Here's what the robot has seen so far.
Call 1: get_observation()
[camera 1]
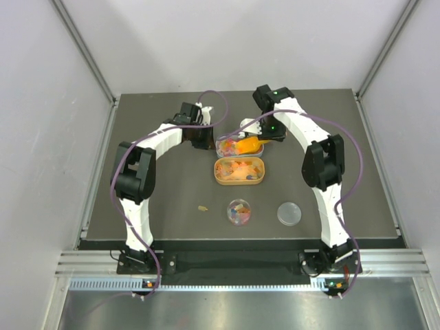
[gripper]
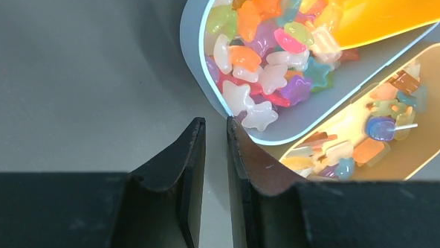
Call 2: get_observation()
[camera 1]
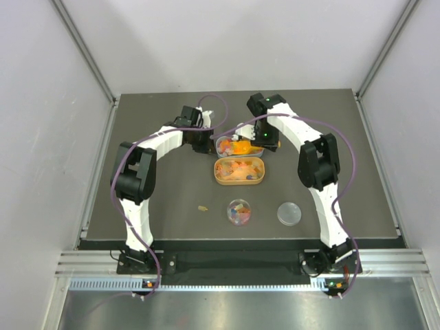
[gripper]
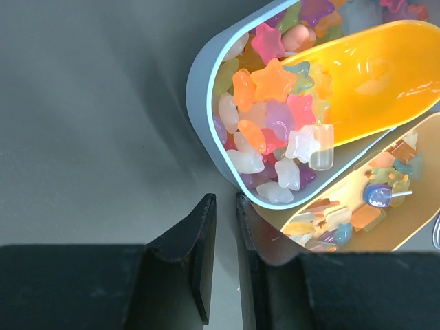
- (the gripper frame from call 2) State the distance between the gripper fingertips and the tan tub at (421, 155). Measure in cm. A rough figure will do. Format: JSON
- {"answer_cm": 20}
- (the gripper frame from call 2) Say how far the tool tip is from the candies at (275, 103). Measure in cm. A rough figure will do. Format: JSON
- {"answer_cm": 6}
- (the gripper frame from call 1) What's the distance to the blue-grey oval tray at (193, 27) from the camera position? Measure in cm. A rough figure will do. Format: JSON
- {"answer_cm": 13}
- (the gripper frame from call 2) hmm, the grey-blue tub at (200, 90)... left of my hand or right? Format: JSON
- {"answer": "left"}
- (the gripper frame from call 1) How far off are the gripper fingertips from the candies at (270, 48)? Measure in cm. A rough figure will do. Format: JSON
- {"answer_cm": 6}
